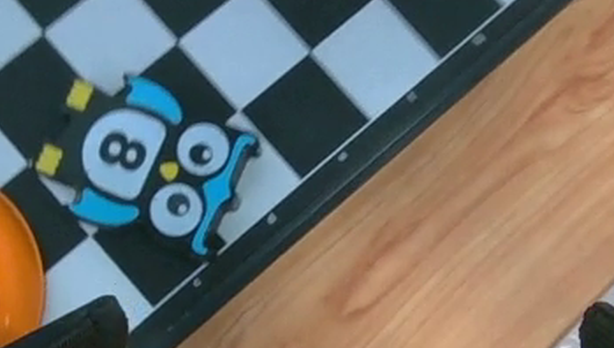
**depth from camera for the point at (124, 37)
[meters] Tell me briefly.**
Somewhere near 0.295 m.

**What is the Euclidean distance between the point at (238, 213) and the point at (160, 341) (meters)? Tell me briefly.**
Approximately 0.054 m.

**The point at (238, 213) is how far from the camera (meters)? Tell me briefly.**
Roughly 0.283 m from the viewpoint.

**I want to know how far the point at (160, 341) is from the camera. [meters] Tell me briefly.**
About 0.274 m.

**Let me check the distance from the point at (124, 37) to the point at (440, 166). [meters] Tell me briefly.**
Close to 0.133 m.

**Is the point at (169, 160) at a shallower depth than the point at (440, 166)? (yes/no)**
Yes.

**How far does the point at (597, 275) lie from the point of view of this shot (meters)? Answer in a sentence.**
I'd say 0.300 m.

